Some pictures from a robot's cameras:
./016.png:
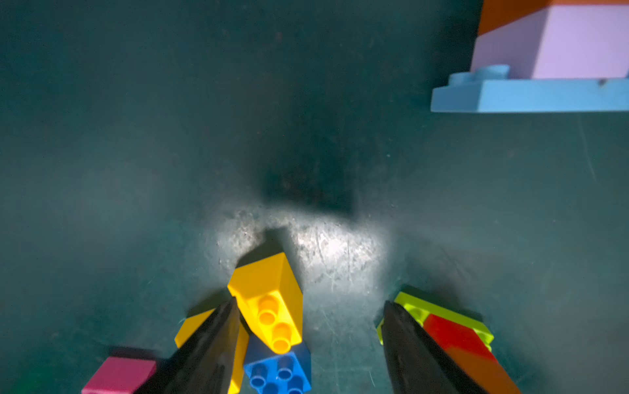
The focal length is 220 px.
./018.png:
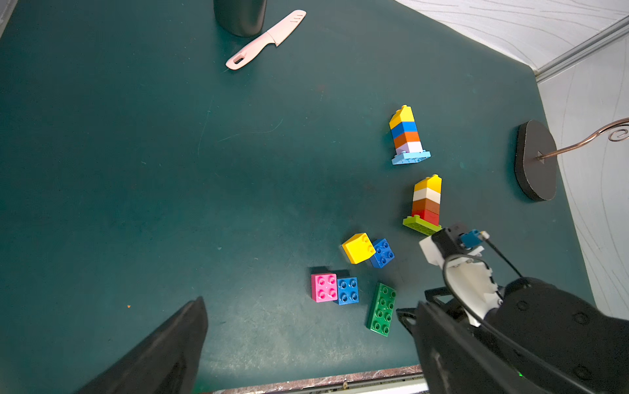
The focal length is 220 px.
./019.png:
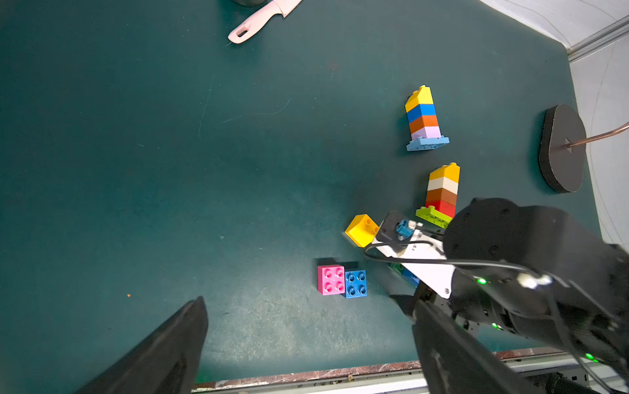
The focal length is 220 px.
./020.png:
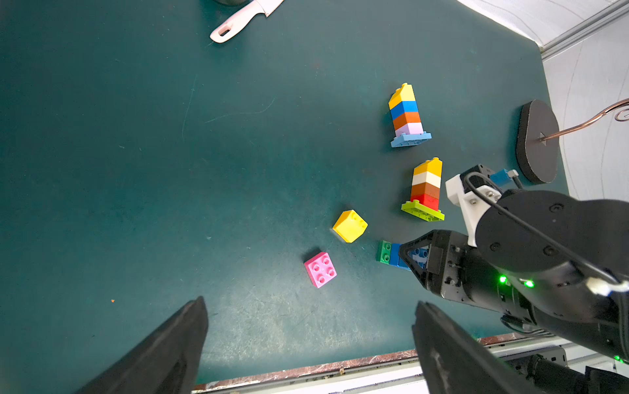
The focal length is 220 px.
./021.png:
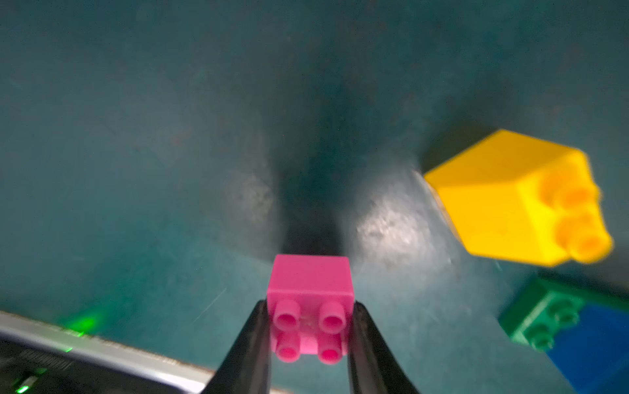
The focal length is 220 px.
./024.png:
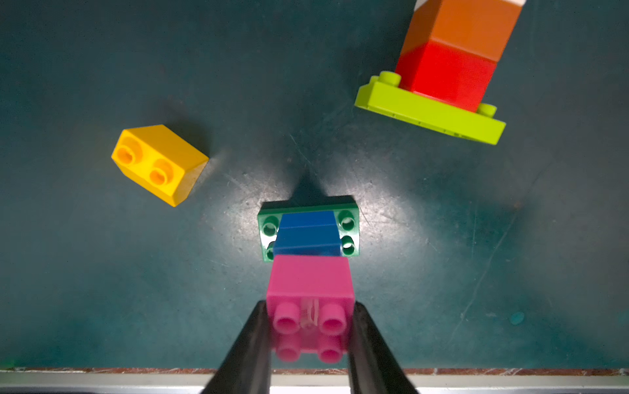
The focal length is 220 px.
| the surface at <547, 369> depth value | 190 mm. |
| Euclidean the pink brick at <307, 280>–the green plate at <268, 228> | 61 mm. |
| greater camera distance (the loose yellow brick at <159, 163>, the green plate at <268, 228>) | The green plate. |
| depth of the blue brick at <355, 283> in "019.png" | 297 mm. |
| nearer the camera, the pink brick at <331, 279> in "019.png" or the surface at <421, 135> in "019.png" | The pink brick at <331, 279> in "019.png". |
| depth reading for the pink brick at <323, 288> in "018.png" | 299 mm. |
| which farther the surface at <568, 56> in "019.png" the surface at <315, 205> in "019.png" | The surface at <568, 56> in "019.png". |
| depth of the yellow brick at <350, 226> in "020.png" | 305 mm. |
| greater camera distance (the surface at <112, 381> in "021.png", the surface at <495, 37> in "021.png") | The surface at <112, 381> in "021.png". |
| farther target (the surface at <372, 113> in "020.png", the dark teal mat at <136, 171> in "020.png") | The surface at <372, 113> in "020.png". |
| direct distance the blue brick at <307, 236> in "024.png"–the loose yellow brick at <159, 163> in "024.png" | 79 mm. |
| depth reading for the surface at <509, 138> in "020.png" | 503 mm. |
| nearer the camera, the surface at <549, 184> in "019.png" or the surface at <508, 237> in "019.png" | The surface at <508, 237> in "019.png". |
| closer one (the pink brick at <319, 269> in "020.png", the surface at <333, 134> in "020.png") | The pink brick at <319, 269> in "020.png". |
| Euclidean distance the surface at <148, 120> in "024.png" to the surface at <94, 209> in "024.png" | 70 mm. |
